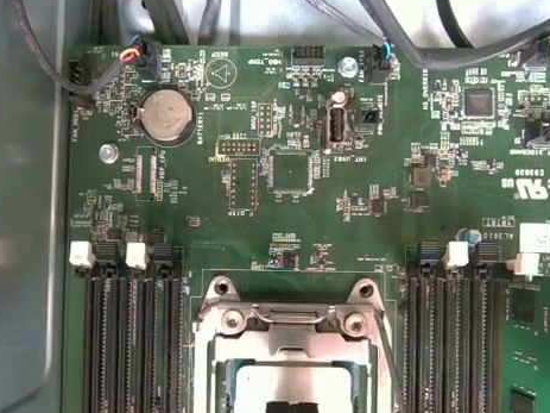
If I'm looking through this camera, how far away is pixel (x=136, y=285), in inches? About 7.0 inches.
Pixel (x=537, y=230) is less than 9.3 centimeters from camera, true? No.
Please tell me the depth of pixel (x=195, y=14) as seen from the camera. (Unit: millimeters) About 211 millimeters.
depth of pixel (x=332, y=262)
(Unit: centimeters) About 18.3 centimeters.
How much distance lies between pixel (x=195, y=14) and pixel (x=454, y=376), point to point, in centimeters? About 18.4 centimeters.
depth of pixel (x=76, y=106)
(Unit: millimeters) About 190 millimeters.
